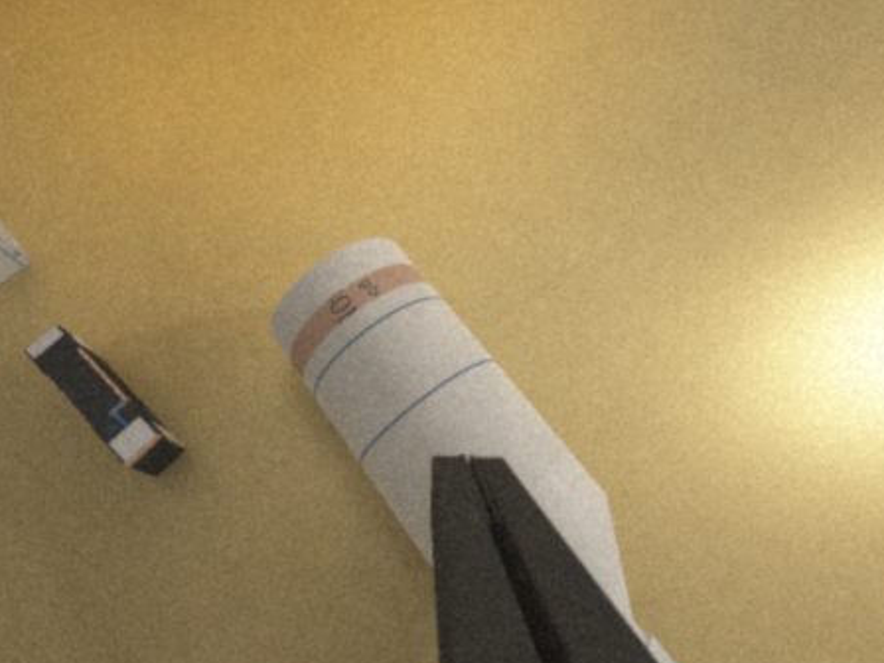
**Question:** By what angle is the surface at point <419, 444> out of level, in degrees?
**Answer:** 26°

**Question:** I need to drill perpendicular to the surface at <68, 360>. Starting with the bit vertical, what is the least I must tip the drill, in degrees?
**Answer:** 1°

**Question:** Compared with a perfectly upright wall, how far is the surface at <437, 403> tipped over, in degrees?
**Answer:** 87°

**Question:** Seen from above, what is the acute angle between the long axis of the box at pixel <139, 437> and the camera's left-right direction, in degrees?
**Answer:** 41°

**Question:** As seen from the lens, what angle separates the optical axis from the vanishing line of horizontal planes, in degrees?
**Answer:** 68°

